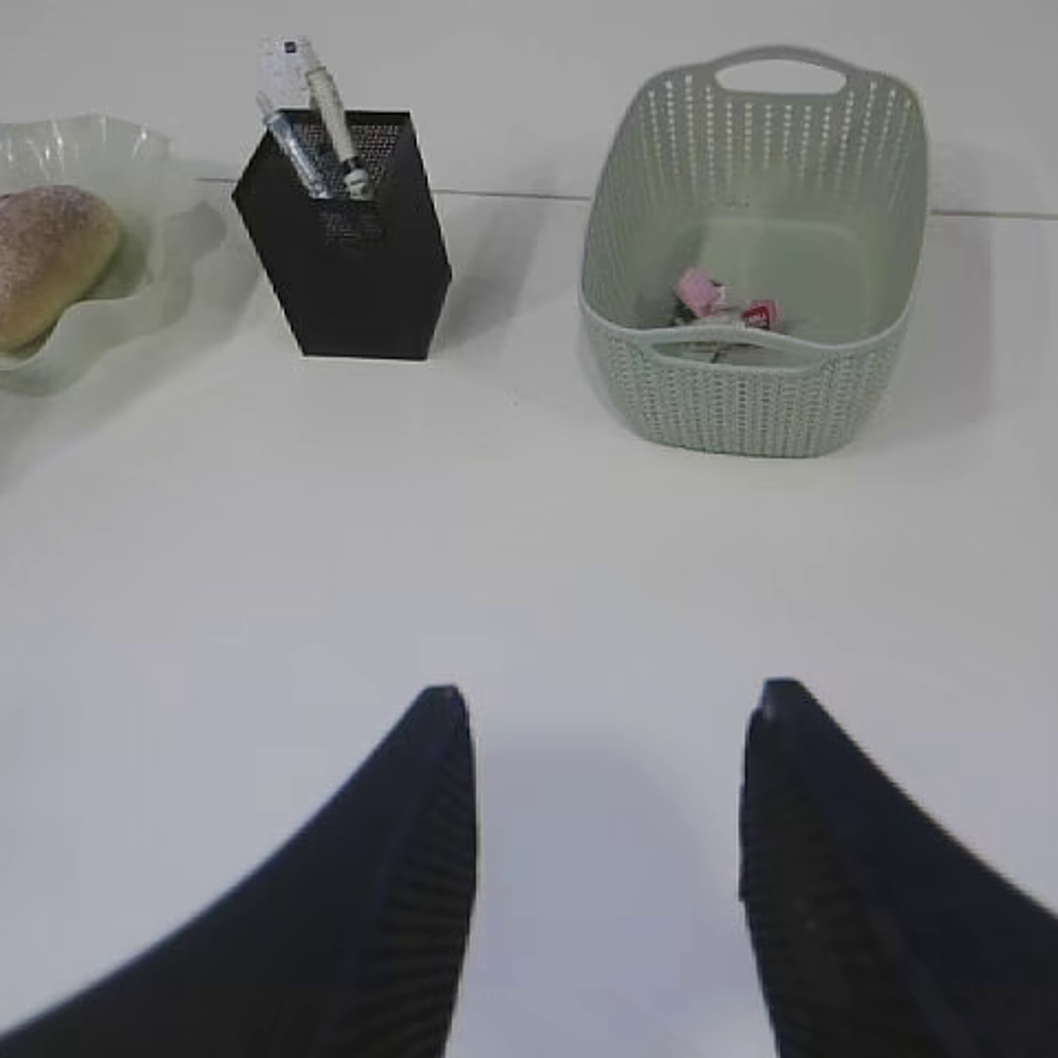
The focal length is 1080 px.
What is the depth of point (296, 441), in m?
0.568
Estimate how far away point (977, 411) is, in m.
0.539
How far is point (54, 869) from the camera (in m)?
0.437
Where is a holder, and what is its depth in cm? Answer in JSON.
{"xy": [360, 274], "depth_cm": 54.9}
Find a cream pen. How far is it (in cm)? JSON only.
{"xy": [322, 87], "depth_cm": 53.4}
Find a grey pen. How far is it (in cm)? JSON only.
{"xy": [278, 122], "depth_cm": 54.8}
